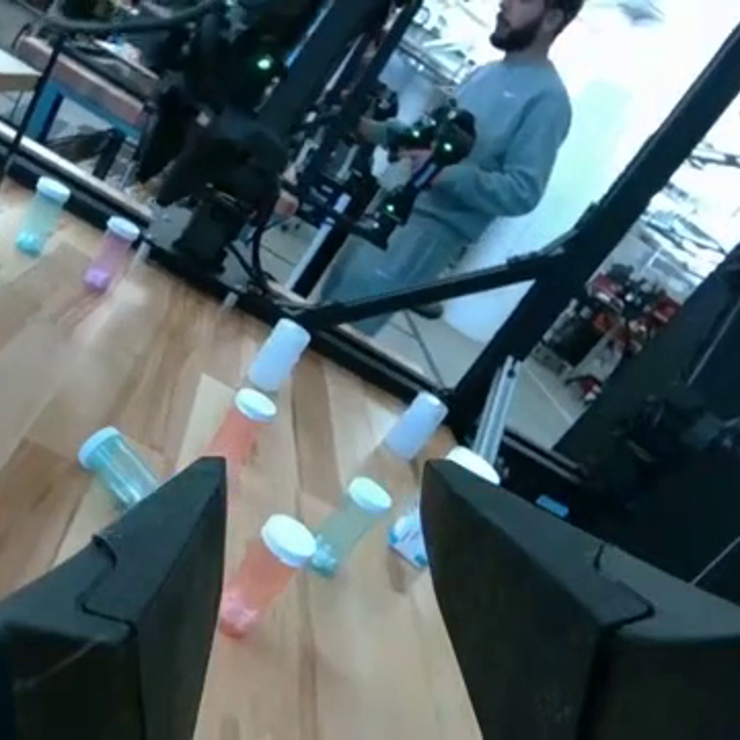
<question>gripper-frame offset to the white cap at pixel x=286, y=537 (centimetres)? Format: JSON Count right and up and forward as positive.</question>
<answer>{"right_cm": -0.6, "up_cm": -12.2, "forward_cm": 17.1}</answer>
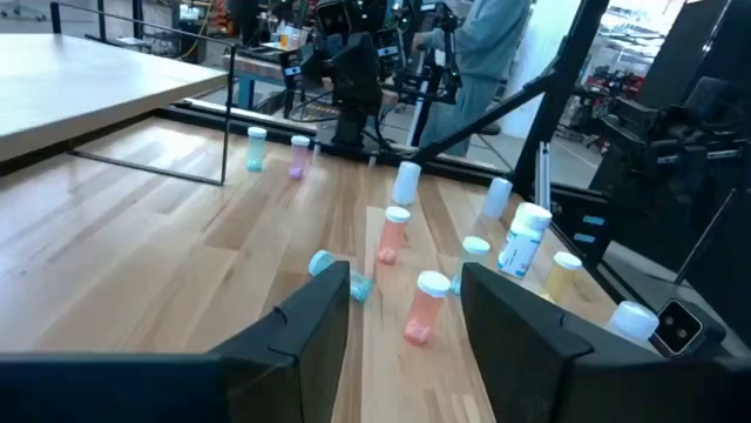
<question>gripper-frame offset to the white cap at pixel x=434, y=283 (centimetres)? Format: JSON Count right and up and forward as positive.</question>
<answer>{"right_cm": 3.5, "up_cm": -10.1, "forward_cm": 17.3}</answer>
